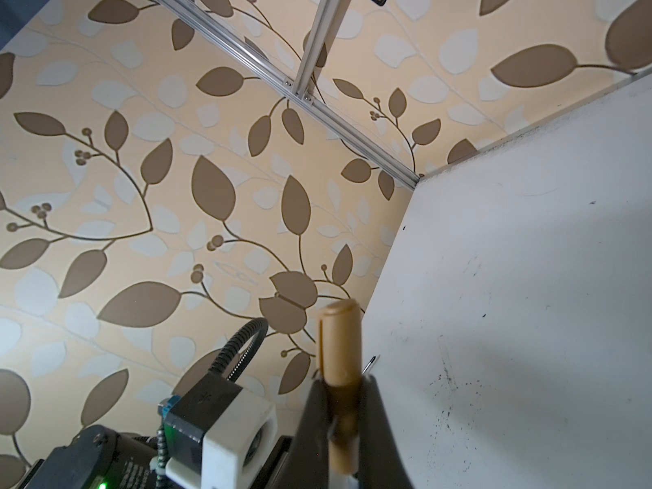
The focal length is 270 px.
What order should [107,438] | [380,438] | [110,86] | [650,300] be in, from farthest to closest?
[110,86]
[650,300]
[107,438]
[380,438]

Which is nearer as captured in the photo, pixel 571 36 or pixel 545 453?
pixel 545 453

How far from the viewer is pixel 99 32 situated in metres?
0.65

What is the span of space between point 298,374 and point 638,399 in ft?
2.12

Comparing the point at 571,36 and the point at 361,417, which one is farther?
the point at 571,36

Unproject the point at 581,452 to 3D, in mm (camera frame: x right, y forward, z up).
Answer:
(229, 235, -174)

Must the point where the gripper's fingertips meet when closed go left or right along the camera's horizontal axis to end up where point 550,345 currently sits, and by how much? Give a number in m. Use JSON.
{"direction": "right", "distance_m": 0.247}

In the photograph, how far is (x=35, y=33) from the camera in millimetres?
613

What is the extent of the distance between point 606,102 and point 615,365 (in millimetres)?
348

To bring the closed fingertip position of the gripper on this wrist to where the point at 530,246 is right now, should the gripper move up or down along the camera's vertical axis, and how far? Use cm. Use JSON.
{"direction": "up", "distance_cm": 4.5}

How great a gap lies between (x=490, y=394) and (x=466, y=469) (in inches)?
3.35

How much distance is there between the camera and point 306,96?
757mm

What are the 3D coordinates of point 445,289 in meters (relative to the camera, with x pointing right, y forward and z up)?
(0.219, 0.486, -0.077)

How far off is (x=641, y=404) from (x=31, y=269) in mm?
937

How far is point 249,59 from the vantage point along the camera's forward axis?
0.73m

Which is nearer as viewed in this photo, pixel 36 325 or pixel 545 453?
pixel 545 453

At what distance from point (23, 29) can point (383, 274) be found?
0.94 meters

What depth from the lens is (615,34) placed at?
1.105ft

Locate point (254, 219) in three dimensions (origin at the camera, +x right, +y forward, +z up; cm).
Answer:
(-18.3, 72.5, 6.2)

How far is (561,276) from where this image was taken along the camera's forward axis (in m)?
0.31

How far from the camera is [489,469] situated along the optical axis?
0.970 ft

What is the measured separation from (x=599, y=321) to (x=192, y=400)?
1.196 ft

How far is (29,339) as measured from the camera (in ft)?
1.92

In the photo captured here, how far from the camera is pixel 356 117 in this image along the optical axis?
74.8 centimetres

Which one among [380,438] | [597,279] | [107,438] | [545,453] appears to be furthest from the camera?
[597,279]

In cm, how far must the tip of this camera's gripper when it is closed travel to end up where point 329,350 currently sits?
2.1

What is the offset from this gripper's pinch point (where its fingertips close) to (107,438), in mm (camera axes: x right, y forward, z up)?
(-141, 87, -65)
